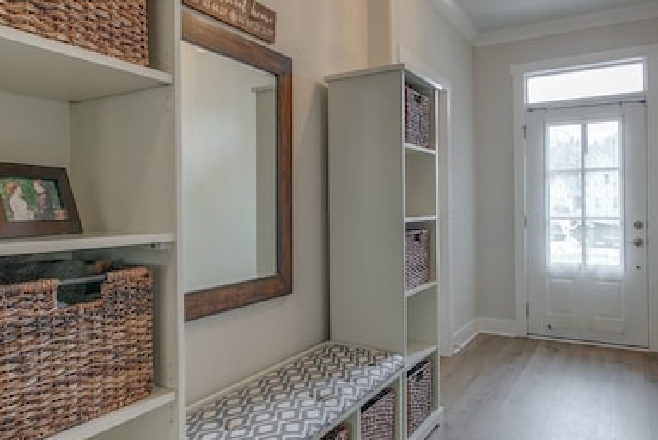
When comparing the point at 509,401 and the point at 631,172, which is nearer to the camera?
the point at 509,401

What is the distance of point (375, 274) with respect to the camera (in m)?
2.39

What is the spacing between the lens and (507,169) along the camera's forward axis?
4429 mm

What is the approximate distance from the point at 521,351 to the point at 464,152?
167 cm

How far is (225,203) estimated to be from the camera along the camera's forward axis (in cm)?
195

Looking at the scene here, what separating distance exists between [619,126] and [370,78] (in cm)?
263

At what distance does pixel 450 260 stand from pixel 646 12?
2439 millimetres

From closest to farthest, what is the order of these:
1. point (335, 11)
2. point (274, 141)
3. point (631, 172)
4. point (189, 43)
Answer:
point (189, 43), point (274, 141), point (335, 11), point (631, 172)

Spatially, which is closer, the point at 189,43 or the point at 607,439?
the point at 189,43

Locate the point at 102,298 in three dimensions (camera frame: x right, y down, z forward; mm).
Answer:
(-456, 157, 1058)

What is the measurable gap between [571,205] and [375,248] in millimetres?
2542

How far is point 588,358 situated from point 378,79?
2801 millimetres

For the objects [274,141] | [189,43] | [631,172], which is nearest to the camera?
[189,43]

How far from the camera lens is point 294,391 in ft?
6.19

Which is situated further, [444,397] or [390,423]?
[444,397]

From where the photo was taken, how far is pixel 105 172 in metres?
1.27

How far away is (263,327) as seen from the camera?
7.02 ft

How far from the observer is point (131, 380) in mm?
1109

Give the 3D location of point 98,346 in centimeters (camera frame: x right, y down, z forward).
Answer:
(-46, 25, 105)

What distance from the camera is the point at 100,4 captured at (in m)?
1.03

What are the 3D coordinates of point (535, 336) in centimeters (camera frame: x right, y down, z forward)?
(177, 99, 438)

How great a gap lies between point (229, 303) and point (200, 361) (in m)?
0.23

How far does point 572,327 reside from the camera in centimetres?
422
